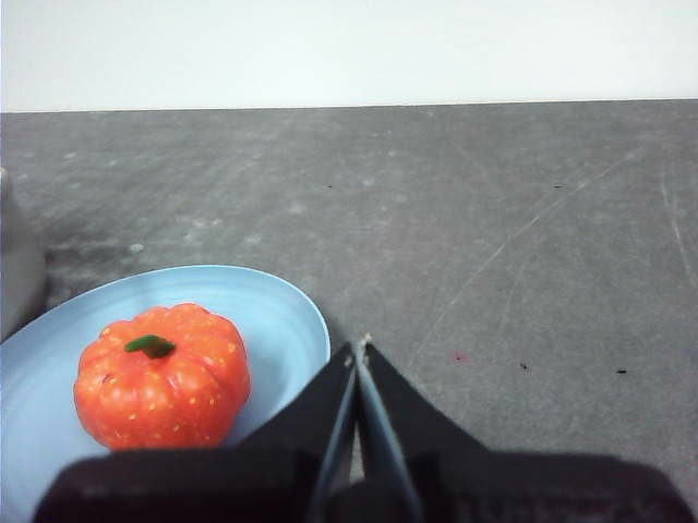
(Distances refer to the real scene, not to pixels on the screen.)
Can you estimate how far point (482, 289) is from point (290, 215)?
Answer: approx. 20 cm
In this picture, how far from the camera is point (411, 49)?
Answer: approx. 70 cm
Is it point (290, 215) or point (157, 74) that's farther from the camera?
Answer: point (157, 74)
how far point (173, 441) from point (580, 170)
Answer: approx. 46 cm
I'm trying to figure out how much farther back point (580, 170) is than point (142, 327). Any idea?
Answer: approx. 26 cm
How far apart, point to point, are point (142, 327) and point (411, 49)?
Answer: approx. 60 cm
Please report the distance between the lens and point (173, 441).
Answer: approx. 21 cm
